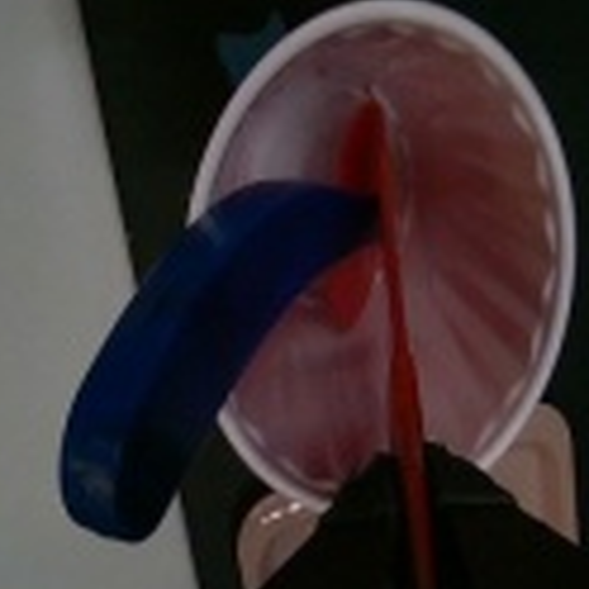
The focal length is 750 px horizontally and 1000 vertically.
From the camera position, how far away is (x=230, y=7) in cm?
27.9

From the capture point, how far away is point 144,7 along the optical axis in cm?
27.5

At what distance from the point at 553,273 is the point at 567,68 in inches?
5.25

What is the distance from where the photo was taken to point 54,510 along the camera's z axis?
0.307m

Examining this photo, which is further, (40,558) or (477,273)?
(40,558)

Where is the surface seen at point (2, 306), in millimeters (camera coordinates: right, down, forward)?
(-108, 4, 289)

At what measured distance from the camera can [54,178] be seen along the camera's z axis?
0.283 metres

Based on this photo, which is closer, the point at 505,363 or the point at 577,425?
the point at 505,363

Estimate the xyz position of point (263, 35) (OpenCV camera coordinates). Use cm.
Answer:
(-1.0, -7.0, 28.2)

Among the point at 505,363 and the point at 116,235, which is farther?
the point at 116,235

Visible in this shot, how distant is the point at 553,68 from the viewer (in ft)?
0.976

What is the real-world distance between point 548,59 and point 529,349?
135 mm

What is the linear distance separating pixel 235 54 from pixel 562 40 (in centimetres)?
12.9

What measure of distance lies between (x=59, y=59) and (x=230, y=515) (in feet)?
0.484

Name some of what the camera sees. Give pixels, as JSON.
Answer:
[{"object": "blue toy knife", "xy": [201, 330]}, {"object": "thin red toy knife", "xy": [410, 420]}]

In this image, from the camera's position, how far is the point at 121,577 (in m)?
0.316

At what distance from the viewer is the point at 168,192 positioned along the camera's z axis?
28.9cm

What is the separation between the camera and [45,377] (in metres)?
0.296
